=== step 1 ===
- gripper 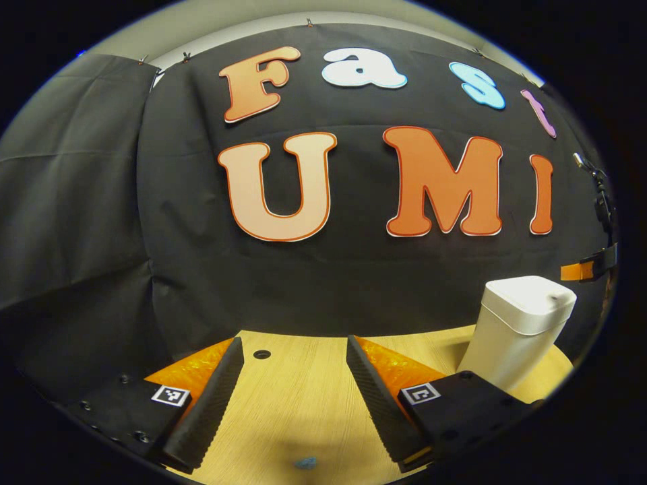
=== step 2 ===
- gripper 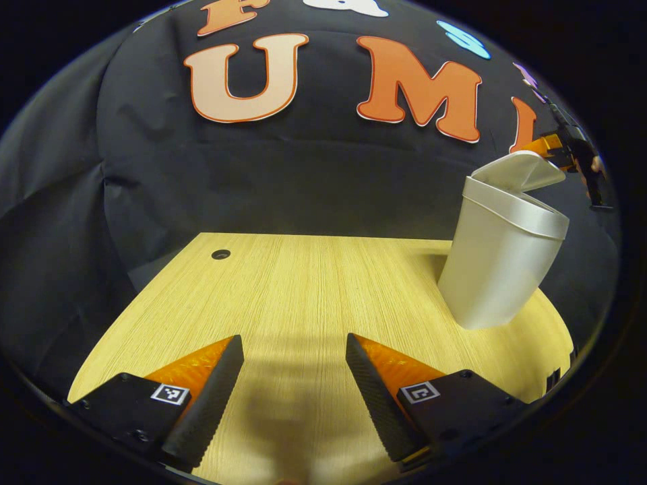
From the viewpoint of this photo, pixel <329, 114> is 0.40 m away.
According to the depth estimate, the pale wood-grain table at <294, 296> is 0.36 m from the camera.
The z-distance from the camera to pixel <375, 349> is 0.12 m.
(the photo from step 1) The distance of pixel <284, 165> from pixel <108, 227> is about 0.44 m.
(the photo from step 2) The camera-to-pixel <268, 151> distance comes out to 0.44 m.
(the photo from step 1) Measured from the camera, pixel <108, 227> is 0.29 m away.
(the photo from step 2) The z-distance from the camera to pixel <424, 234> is 0.58 m.
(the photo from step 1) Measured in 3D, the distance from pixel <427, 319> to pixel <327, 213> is 0.42 m.
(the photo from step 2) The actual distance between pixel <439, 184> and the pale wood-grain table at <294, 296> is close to 0.47 m.
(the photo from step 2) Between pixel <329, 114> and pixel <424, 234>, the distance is 0.44 m.
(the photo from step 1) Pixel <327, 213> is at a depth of 0.47 m.
